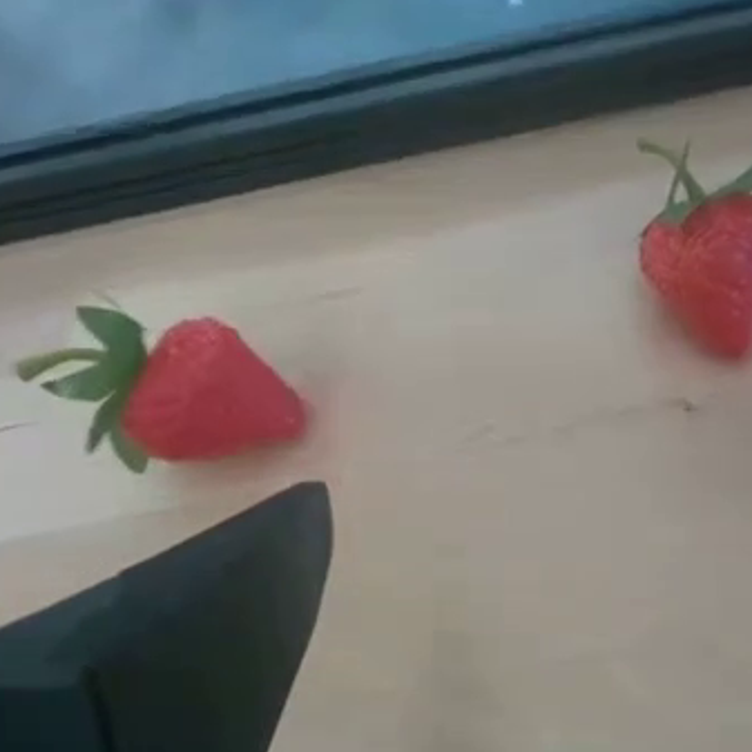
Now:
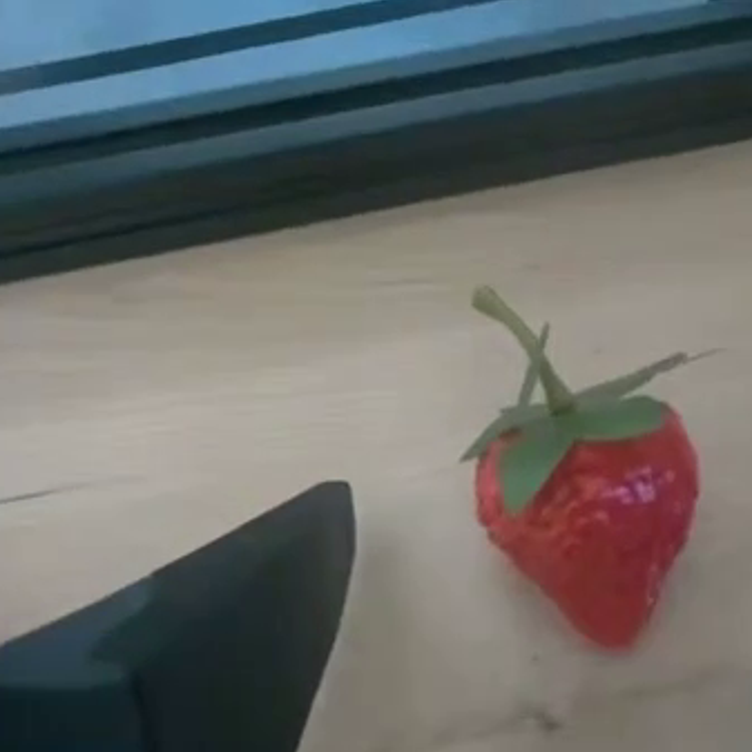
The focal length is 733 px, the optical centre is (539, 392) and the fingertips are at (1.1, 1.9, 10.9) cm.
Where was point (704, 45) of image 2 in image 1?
out of view
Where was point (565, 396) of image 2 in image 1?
[701, 195]
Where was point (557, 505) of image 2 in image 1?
[697, 237]
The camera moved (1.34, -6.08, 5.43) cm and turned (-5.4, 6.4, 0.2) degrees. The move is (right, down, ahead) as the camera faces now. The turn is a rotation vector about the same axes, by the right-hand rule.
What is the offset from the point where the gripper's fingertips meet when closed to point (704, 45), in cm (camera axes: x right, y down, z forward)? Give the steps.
Match in image 1: out of view, so can't triangulate
Depth by eye ≈ 14.6 cm
Right of the camera = (x − centre x) × depth / focal length = (704 − 539) × 14.6 / 733 = 3.3 cm
Down from the camera = (y − centre y) × depth / focal length = (45 − 392) × 14.6 / 733 = -6.9 cm
From the fingertips = (right, down, depth) − fingertips = (3.3, -6.9, 14.6) − (1.1, 1.9, 10.9) = (2.2, -8.8, 3.7) cm
Between the fingers? no
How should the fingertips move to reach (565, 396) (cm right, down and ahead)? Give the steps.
Match in image 1: (701, 195)
Lens distortion: small
With the camera's turn undone = (701, 195) rotated by (5.4, -6.4, -0.2) degrees = (620, 123)
Parallax in y = 123 − 396 = -273 px
Pixels from centre = 123 − 392 = -269 px
Depth = (focal length × move down − pixels from centre × move ahead) / parallax = (733 × (-6.08) − (-269) × 5.43) / (-273) = (-4456.64 − (-1460.67)) / (-273) = -2995.97 / (-273) = 11.0 cm
Right of the camera = (x − centre x) × depth / focal length = (565 − 539) × 11.0 / 733 = 0.4 cm
Down from the camera = (y − centre y) × depth / focal length = (396 − 392) × 11.0 / 733 = 0.1 cm
From the fingertips = (right, down, depth) − fingertips = (0.4, 0.1, 11.0) − (1.1, 1.9, 10.9) = (-0.7, -1.8, 0.1) cm
Between the fingers? maybe
